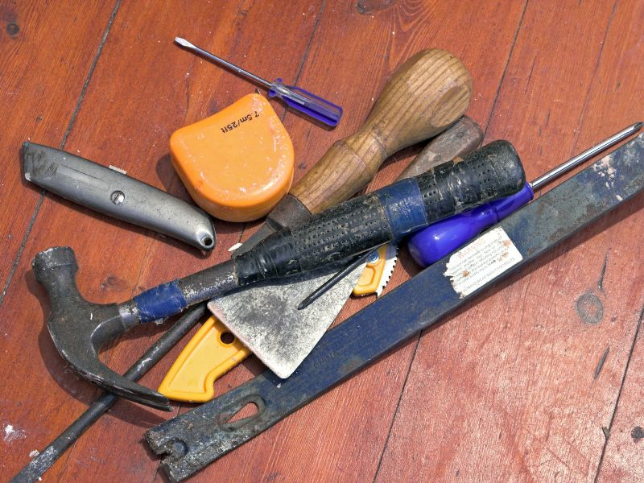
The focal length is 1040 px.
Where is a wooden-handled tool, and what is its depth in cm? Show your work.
Pixel: (379, 136)
Opposite edges: (237, 252), (461, 63)
Size in pixels = sqrt((461 - 237)^2 + (252 - 63)^2) = 293 px
True size ≈ 19.3 cm
Distance = focal length * true size / size in pixels = 1040 * 19.3 / 293 = 68.5 cm
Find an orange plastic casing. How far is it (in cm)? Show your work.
Pixel: (236, 160)
Opposite edges: (189, 192), (282, 126)
Size in pixels = sqrt((282 - 189)^2 + (192 - 126)^2) = 114 px
True size ≈ 7.5 cm
Distance = focal length * true size / size in pixels = 1040 * 7.5 / 114 = 68.4 cm
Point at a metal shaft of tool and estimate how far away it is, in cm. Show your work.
Pixel: (223, 62)
Opposite edges: (175, 38), (271, 86)
Size in pixels = sqrt((271 - 175)^2 + (86 - 38)^2) = 107 px
True size ≈ 7.5 cm
Distance = focal length * true size / size in pixels = 1040 * 7.5 / 107 = 72.9 cm
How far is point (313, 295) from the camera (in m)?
0.688
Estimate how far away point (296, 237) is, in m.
0.665
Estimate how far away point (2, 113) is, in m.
0.717
